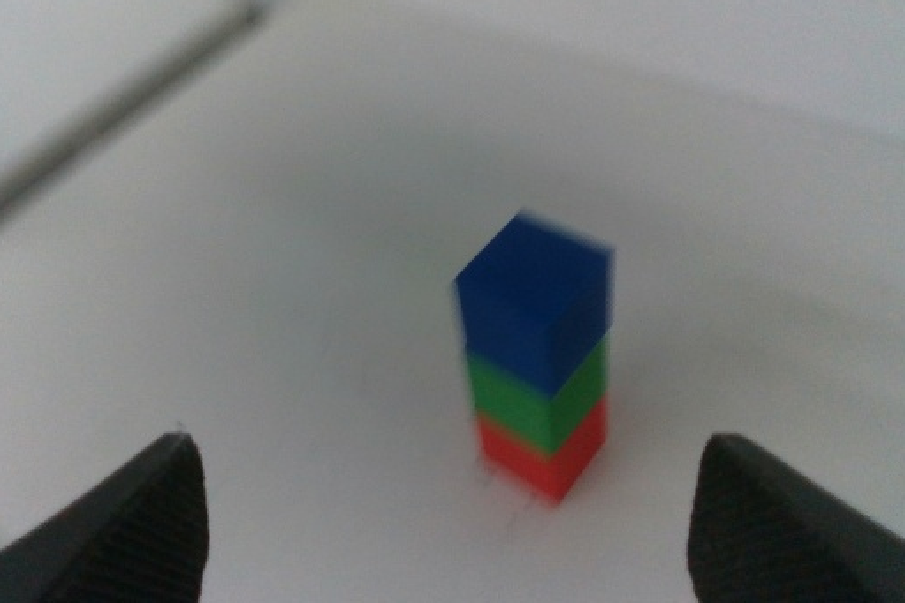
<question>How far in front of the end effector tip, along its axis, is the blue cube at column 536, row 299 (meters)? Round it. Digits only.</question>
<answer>0.21</answer>
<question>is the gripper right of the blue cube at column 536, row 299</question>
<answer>no</answer>
